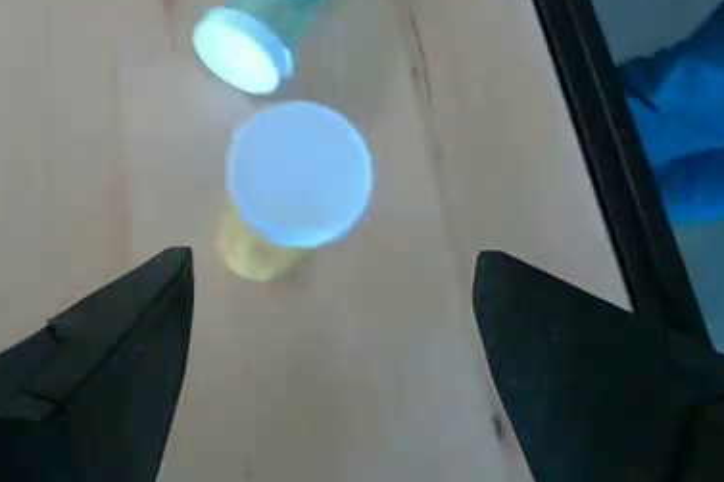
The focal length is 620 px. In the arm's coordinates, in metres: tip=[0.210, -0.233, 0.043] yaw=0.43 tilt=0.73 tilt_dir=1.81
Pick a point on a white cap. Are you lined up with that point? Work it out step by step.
White cap: at (241, 50)
Spot straight below the gripper: (290, 325)
Offset right in the picture ≈ -0.017 m
Offset up in the picture ≈ 0.071 m
Picture right, in the arm's axes = (cos(yaw), sin(yaw)) = (cos(0.43), sin(0.43)) = (0.909, 0.417)
Picture up, in the arm's axes = (-sin(yaw), cos(yaw)) = (-0.417, 0.909)
Move = offset right × picture right + offset up × picture up = -0.017 × (0.909, 0.417) + 0.071 × (-0.417, 0.909) = (-0.045, 0.057) m
Goal = tip + move = (0.210, -0.233) + (-0.045, 0.057) = (0.165, -0.176) m
Distance to move = √((-0.045)² + 0.057²) = 0.073 m
Lined up (within 0.02 m)? 0.073 ≥ 0.02, so no
